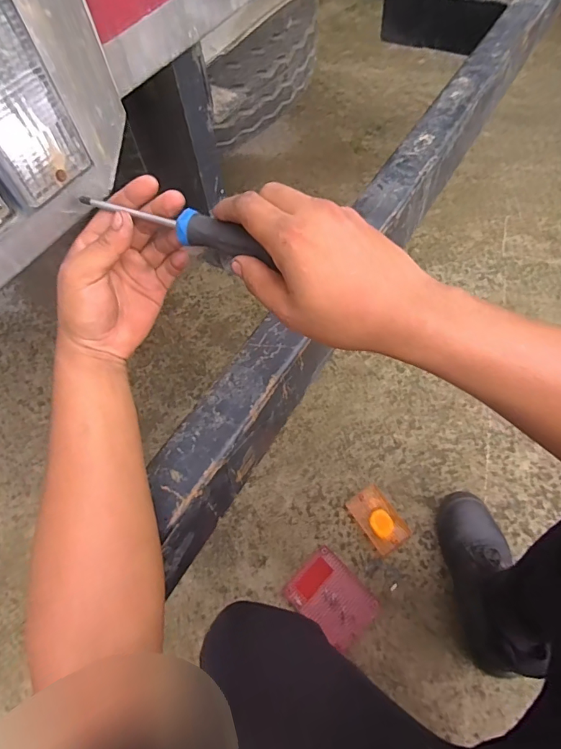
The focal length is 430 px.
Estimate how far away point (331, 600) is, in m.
0.810
